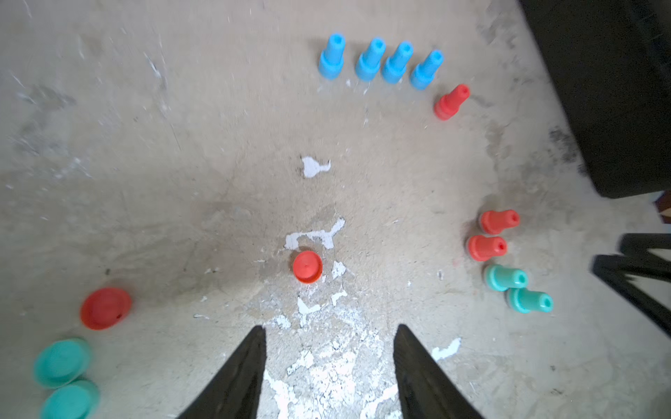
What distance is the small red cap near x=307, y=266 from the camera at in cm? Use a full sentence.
The estimated depth of the small red cap near x=307, y=266 from the camera is 21.2 cm.

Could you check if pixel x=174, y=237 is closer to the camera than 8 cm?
Nope.

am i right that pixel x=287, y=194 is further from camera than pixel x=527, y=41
Nope.

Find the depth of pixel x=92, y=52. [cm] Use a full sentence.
The estimated depth of pixel x=92, y=52 from the camera is 21.0 cm.

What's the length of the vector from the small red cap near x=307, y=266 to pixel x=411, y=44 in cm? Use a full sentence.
The direct distance between the small red cap near x=307, y=266 and pixel x=411, y=44 works out to 30.7 cm.

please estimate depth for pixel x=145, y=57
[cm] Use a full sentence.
Pixel x=145, y=57 appears at a camera distance of 22.1 cm.

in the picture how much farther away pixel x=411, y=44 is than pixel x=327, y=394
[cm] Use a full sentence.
Compared with pixel x=327, y=394, pixel x=411, y=44 is farther from the lens by 12.4 cm.

